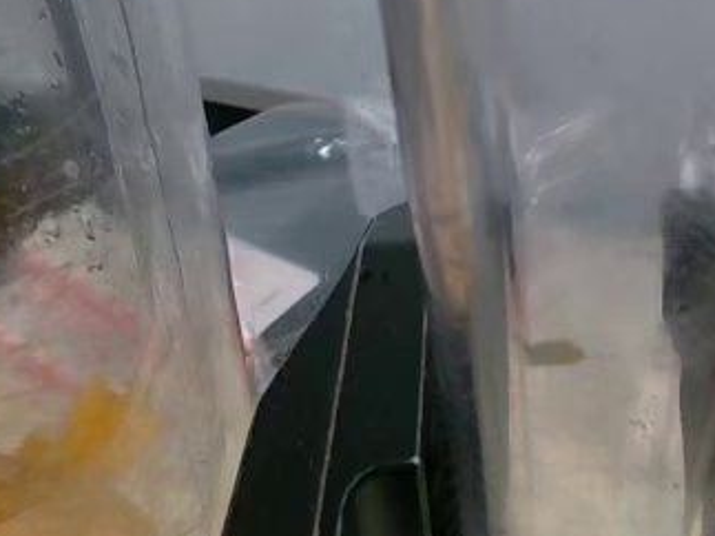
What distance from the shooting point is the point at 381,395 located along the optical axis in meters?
0.065

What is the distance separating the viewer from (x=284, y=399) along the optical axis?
6.6 centimetres

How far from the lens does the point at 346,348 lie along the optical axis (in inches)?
2.70

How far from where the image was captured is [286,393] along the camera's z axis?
2.61 inches

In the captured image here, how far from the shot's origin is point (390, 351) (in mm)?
68

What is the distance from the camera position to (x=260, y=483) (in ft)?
0.207

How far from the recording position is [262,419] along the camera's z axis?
0.216 feet
